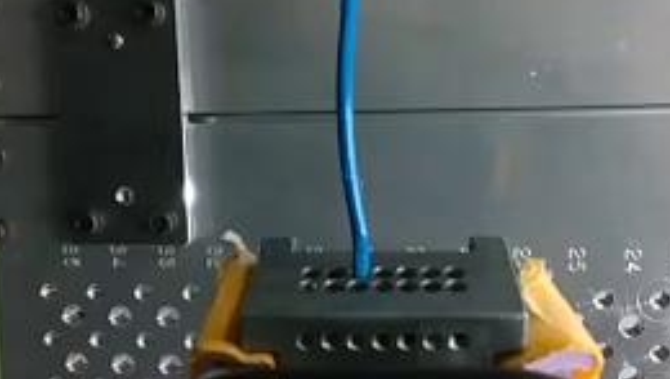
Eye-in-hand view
Input: Distance of the black screwed plate at column 117, row 109 from the lens?
Output: 305 mm.
Input: Point column 202, row 292 — depth?
Output: 313 mm.
Input: Under 200 mm from the camera, point column 88, row 153? (Y/N)
Output: N.
Input: What is the depth value of point column 305, row 246?
Output: 303 mm.
